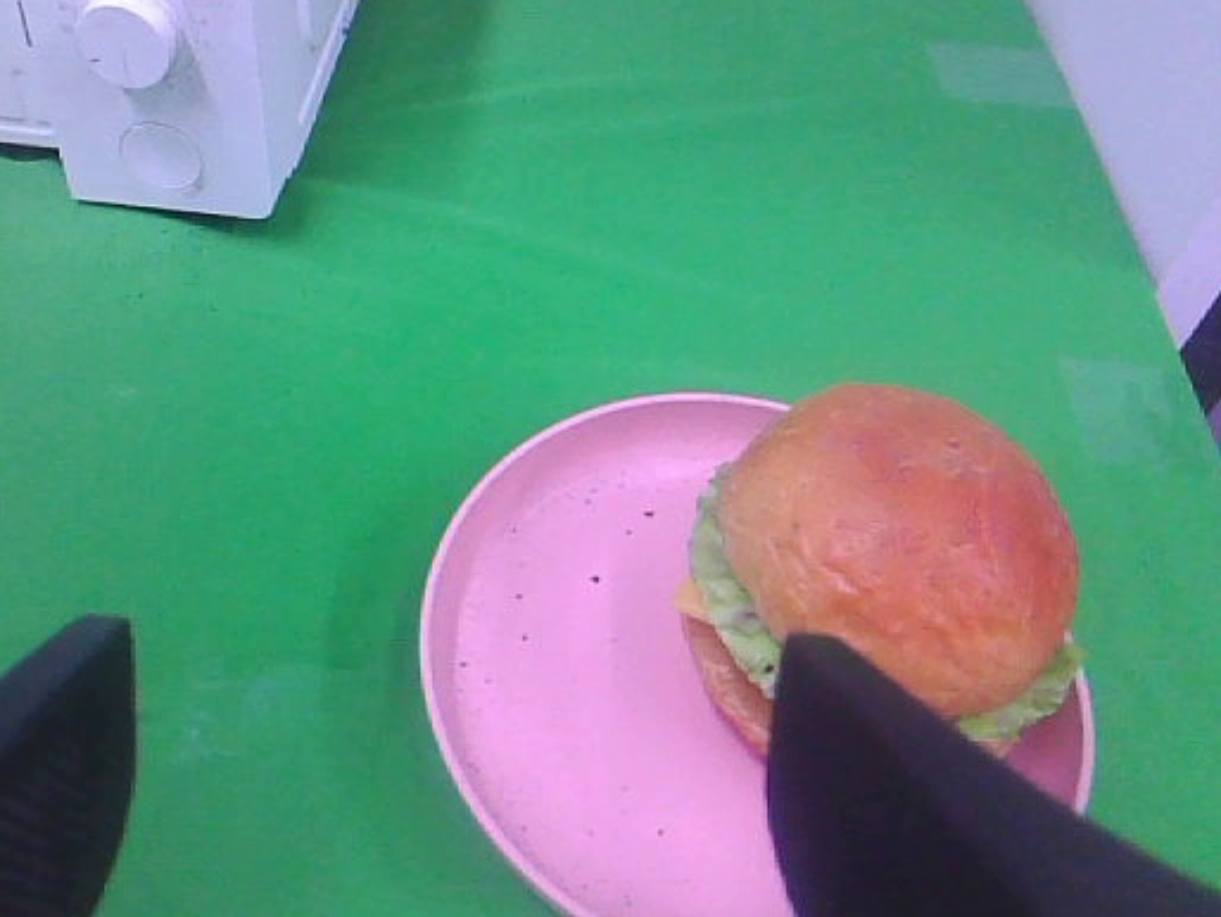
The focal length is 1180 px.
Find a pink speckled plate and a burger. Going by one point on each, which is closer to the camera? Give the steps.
Pink speckled plate: pixel (595, 763), depth: about 38.3 cm
Burger: pixel (884, 523), depth: about 32.3 cm
Compare the depths: 32.3 < 38.3
Answer: burger
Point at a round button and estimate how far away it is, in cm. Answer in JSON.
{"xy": [124, 32], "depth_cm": 44.5}
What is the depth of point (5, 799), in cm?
8.5
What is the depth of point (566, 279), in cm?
53.5
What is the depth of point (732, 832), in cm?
37.1
